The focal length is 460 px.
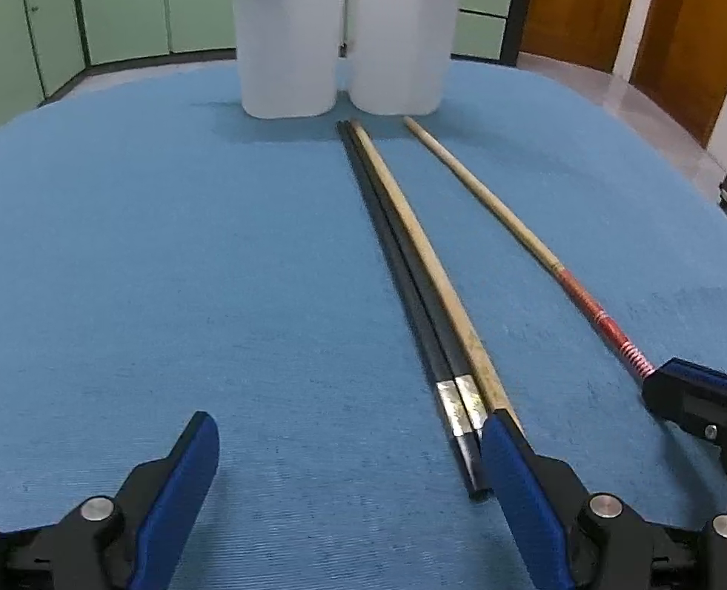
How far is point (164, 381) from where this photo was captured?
14.3cm

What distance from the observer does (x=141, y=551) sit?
6.3cm

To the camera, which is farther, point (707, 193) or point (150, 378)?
point (707, 193)

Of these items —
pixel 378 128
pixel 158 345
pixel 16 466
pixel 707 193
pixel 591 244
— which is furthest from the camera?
pixel 707 193

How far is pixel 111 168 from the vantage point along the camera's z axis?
234 millimetres

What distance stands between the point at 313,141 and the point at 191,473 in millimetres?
216

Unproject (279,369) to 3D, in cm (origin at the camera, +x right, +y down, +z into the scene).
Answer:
(-2.8, 2.5, 15.2)

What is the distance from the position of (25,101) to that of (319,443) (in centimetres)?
192.5

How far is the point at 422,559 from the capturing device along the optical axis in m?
0.111

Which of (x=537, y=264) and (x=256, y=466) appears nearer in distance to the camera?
(x=256, y=466)

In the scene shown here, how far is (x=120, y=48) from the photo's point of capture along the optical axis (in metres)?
1.725

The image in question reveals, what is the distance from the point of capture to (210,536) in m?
0.110

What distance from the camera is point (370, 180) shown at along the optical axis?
0.231 m

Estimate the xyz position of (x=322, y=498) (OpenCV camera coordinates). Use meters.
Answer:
(-0.011, 0.059, 0.122)

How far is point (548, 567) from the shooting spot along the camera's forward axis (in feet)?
0.222

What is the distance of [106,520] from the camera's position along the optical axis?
6.5 centimetres

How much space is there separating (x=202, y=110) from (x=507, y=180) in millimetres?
212

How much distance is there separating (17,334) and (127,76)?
6.930ft

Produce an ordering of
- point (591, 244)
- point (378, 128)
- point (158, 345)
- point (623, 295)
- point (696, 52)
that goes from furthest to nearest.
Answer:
point (696, 52), point (378, 128), point (591, 244), point (623, 295), point (158, 345)

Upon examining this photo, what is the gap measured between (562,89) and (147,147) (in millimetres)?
386

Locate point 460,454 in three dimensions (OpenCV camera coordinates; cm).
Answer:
(3.0, 4.9, 13.3)

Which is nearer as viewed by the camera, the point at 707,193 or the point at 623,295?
the point at 623,295

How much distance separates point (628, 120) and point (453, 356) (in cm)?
219.7
